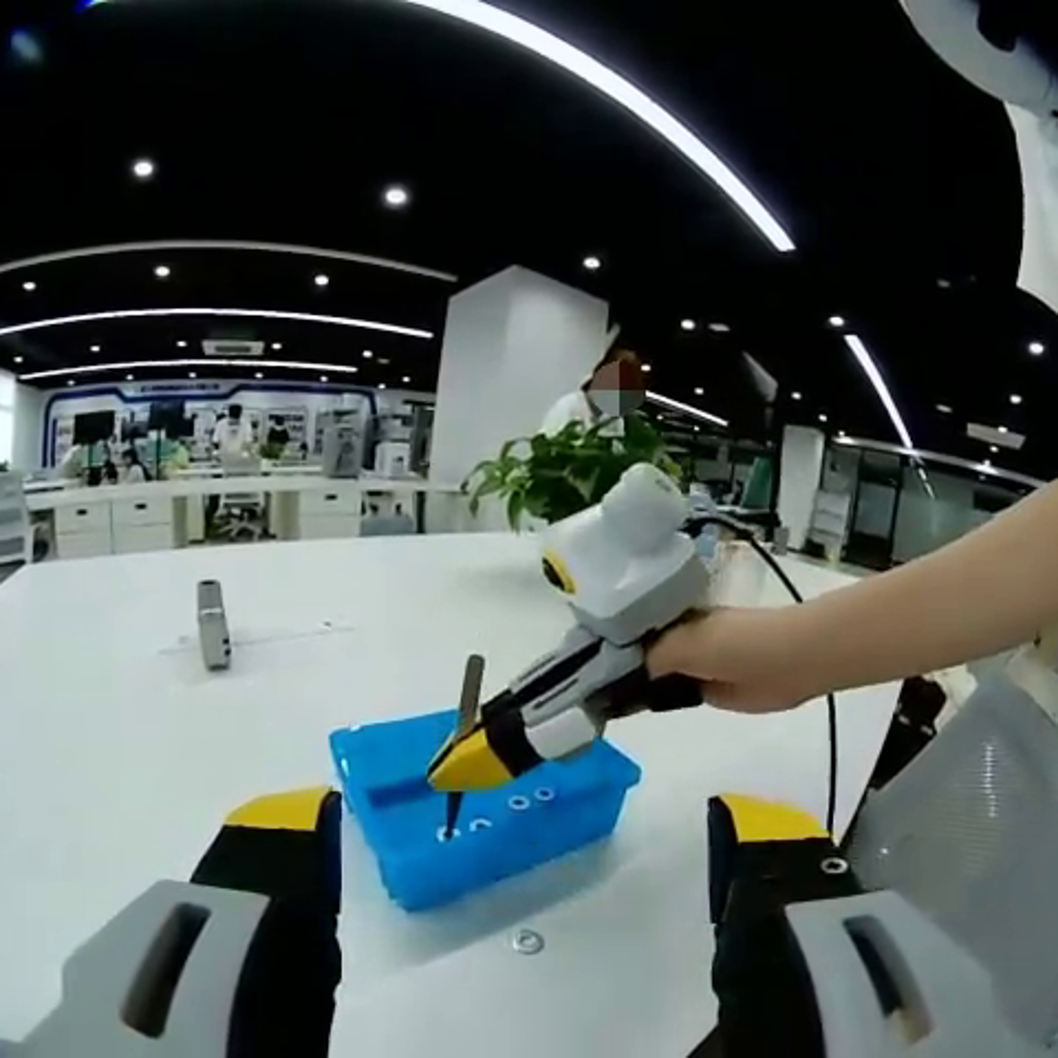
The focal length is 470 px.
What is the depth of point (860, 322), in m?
2.54
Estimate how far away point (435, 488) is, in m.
2.88
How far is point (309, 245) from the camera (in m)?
2.68
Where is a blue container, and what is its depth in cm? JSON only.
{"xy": [521, 825], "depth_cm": 22.5}
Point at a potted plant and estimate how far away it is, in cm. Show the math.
Position in the image: (545, 474)
Opposite edges: (470, 498), (661, 445)
Apparent span = sqrt((661 - 470)^2 + (498 - 445)^2) = 198 px
Real span: about 34.9 cm
Distance from the camera = focal length * real span / apparent span = 470 * 34.9 / 198 = 82.8 cm
